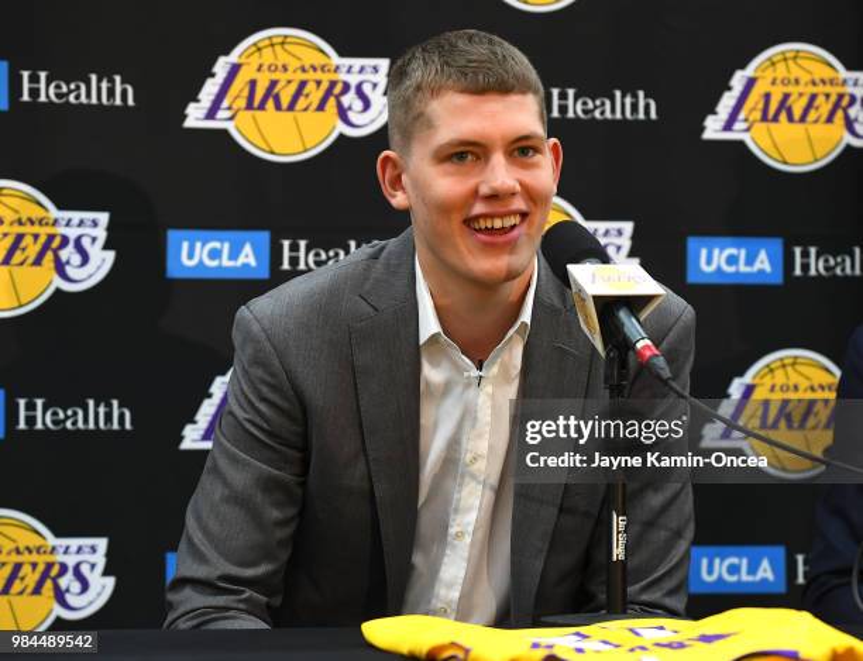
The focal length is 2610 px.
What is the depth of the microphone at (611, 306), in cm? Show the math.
Opposite edges: (573, 220), (666, 383)
Actual span across the view: about 15.8 cm
Apparent span = sqrt((666 - 573)^2 + (383 - 220)^2) = 188 px
Distance = focal length * actual span / apparent span = 2610 * 15.8 / 188 = 219.4 cm
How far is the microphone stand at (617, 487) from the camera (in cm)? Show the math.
Opposite edges: (649, 338), (579, 625)
Actual span across the view: about 25.0 cm
Apparent span = sqrt((649 - 579)^2 + (625 - 338)^2) = 295 px
Distance = focal length * actual span / apparent span = 2610 * 25.0 / 295 = 221.2 cm
